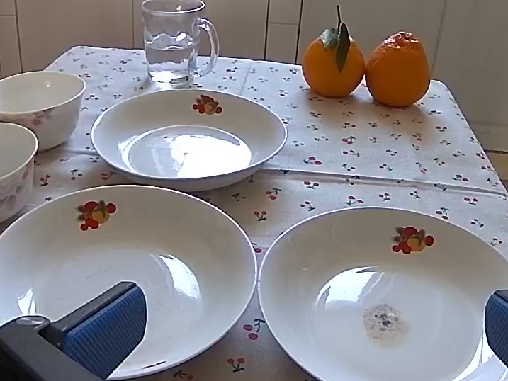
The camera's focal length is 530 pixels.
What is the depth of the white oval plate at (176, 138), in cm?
49.7
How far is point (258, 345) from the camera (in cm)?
31.4
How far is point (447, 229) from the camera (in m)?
0.39
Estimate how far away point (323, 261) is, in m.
0.37
